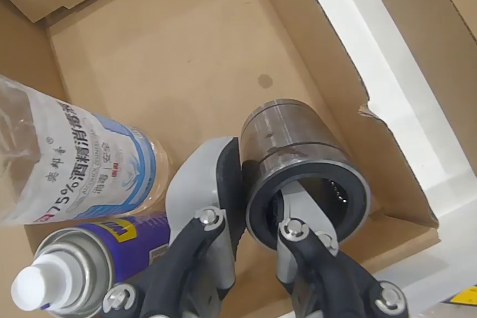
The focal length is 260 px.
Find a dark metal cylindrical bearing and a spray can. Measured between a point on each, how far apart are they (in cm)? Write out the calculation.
Dark metal cylindrical bearing: at (287, 145), depth ≈ 11.9 cm
Spray can: at (79, 262), depth ≈ 11.1 cm
Difference across the image ≈ 10.4 cm
Depth difference = 11.9 - 11.1 = 0.8 cm
Straight-line distance = √(difference across the image² + depth difference²) = √(10.4² + 0.8²) = 10.4 cm
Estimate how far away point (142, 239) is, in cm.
14.7
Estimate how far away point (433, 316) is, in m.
0.180
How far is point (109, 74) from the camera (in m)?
0.232
